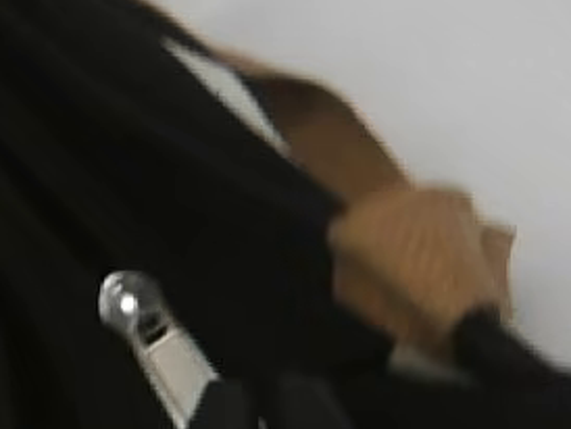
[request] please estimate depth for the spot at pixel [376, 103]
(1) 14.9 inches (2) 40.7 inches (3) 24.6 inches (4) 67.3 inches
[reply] (1)
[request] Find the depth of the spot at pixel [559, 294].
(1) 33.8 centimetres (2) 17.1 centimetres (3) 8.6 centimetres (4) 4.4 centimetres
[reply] (1)
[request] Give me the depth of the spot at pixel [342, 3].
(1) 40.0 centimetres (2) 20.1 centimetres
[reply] (1)
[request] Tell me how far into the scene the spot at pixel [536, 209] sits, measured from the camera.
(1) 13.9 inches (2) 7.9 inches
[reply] (1)
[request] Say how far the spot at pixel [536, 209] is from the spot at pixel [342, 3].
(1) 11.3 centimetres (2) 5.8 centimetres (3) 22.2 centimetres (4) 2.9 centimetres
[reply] (1)
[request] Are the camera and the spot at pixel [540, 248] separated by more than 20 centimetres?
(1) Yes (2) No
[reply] (1)
